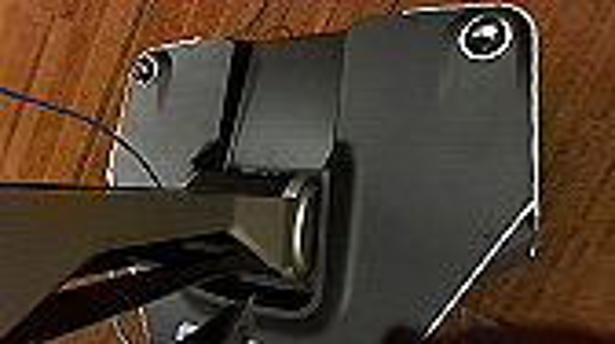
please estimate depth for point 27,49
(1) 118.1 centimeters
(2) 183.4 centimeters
(1)

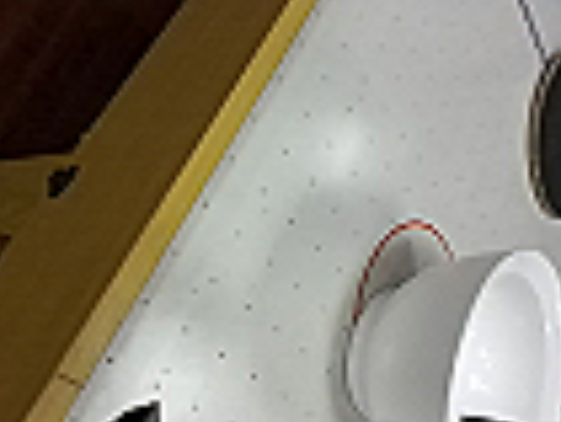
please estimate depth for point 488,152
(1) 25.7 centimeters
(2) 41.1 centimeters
(2)

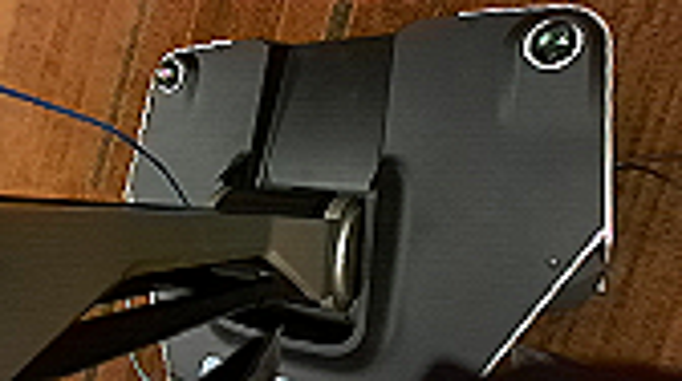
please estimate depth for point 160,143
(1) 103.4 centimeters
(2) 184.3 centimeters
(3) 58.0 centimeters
(3)

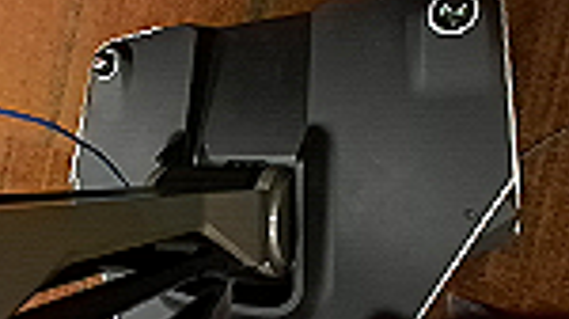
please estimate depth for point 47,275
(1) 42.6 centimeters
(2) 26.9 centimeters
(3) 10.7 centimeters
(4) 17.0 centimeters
(4)

